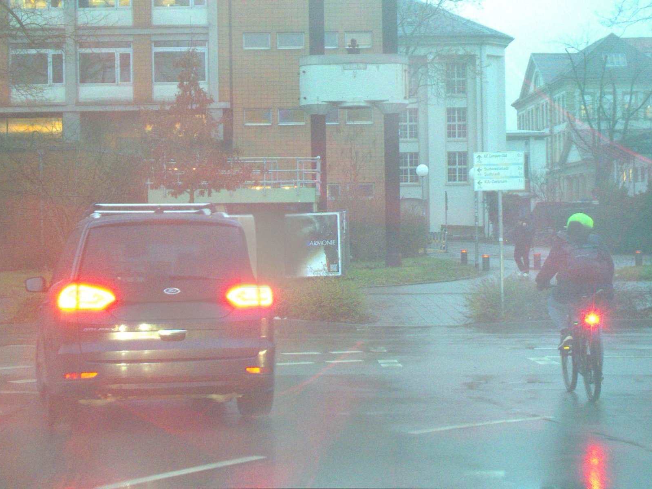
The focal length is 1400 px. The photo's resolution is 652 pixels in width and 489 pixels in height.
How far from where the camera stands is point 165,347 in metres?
10.4

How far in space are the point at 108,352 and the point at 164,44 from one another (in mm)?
57790

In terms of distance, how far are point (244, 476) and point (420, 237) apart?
1661 inches

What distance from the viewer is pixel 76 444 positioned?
33.5ft

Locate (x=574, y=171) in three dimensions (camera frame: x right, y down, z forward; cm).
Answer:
(217, -63, 1218)

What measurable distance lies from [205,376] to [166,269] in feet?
2.77

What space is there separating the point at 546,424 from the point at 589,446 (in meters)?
0.44

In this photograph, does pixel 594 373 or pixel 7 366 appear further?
pixel 594 373

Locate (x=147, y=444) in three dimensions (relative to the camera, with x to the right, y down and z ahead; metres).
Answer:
(-1.31, 1.46, 10.24)

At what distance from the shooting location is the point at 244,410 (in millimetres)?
10549

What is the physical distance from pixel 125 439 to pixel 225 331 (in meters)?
1.07

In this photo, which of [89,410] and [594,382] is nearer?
[89,410]

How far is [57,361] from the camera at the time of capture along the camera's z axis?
33.7ft

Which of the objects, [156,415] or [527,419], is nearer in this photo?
[156,415]

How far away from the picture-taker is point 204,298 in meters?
10.4

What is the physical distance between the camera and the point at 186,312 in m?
10.4

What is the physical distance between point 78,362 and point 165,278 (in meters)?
0.89

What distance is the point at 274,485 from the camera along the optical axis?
10.5 meters

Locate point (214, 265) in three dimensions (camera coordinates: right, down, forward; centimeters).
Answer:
(-84, 15, 1050)

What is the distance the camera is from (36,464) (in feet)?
33.2

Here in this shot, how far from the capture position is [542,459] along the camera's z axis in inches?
479
